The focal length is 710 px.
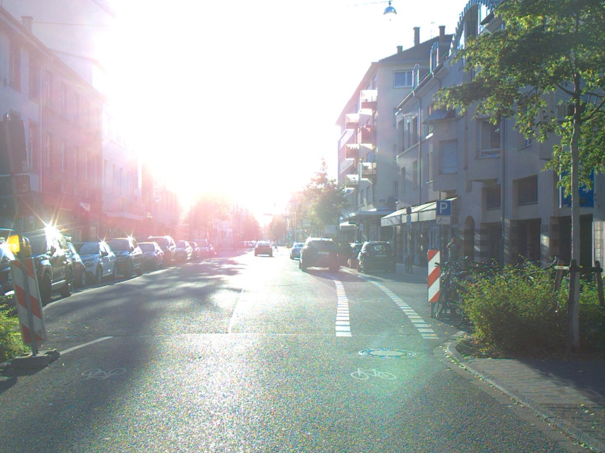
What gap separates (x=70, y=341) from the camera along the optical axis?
10785mm

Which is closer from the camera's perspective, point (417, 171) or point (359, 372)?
point (359, 372)

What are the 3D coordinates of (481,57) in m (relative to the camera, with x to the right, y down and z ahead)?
(2.26, -2.04, 8.93)

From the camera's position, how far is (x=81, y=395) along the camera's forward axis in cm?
706

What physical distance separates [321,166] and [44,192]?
1341 inches

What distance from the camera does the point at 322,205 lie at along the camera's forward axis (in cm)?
6223

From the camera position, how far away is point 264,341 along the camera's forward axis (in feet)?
34.2

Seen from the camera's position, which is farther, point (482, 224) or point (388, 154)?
point (388, 154)

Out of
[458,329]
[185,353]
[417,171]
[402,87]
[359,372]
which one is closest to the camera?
[359,372]

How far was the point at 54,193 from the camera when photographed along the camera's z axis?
34.1 meters

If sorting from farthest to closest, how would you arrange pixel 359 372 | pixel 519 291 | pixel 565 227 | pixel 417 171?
pixel 417 171, pixel 565 227, pixel 519 291, pixel 359 372

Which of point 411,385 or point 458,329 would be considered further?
point 458,329

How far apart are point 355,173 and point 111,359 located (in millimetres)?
68481

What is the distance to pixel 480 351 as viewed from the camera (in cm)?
990

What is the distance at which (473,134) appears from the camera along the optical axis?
30275 mm

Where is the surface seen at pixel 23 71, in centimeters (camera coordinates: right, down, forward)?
(-1187, -626, 3026)

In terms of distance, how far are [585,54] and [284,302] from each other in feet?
31.9

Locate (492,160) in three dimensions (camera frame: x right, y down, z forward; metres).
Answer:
(8.01, -2.65, 29.87)

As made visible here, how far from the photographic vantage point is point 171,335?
11.3 meters

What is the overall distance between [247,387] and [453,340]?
4781 millimetres

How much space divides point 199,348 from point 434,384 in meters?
3.78

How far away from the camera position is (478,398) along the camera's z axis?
22.6 ft

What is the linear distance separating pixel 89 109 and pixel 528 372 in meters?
37.6
